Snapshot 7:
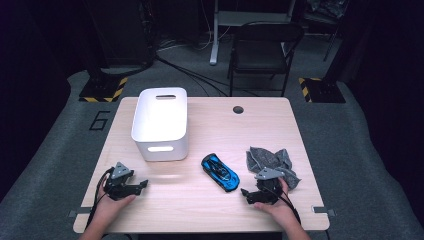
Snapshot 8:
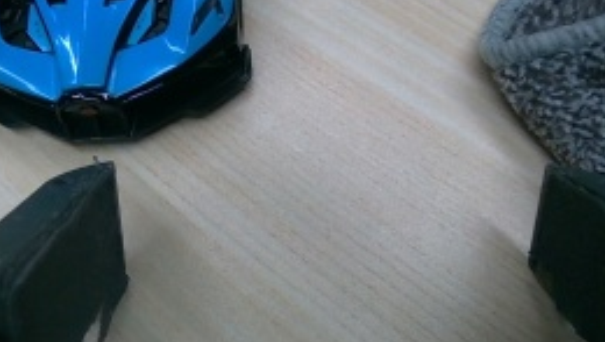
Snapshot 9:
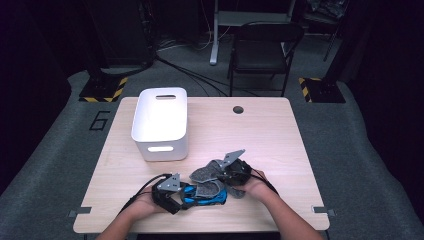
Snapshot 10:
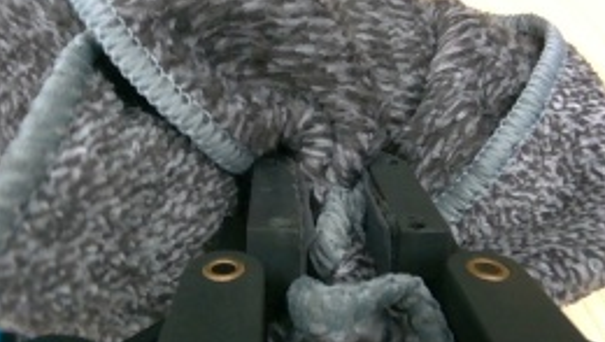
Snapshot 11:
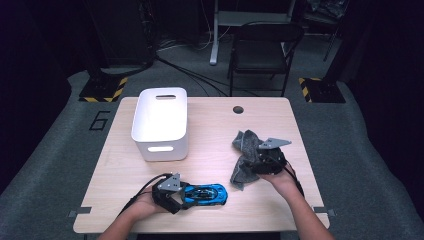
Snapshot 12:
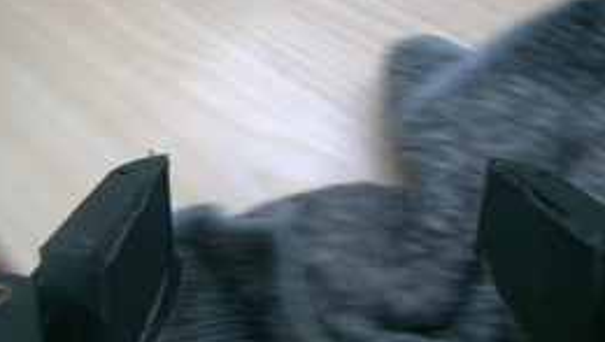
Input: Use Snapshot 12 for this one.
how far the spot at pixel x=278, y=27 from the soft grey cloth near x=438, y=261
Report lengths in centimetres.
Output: 14.6 cm
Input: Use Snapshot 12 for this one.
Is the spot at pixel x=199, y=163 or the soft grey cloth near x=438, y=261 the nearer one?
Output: the soft grey cloth near x=438, y=261
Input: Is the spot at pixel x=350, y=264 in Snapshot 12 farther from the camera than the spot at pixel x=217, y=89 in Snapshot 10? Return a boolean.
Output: true
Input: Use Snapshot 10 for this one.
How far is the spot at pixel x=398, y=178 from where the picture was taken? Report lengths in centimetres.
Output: 9.3 cm
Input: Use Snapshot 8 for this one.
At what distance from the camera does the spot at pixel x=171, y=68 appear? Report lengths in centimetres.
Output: 10.6 cm
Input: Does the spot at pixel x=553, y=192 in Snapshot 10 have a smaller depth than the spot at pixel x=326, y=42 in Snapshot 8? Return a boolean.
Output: true
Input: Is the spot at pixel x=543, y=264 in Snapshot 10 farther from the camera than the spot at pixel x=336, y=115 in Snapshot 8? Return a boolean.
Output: false
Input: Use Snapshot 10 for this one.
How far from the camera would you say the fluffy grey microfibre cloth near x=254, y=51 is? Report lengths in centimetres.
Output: 10.2 cm
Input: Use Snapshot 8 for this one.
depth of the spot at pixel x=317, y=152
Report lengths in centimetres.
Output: 11.4 cm
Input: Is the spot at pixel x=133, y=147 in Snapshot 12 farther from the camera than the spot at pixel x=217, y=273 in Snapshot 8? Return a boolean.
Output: true
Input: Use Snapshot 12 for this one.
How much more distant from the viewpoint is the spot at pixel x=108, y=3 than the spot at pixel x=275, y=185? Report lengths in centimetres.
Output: 5.7 cm
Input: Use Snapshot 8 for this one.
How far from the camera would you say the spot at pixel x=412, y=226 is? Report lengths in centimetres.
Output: 10.7 cm
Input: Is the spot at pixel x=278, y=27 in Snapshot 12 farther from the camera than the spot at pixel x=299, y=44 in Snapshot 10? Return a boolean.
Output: true
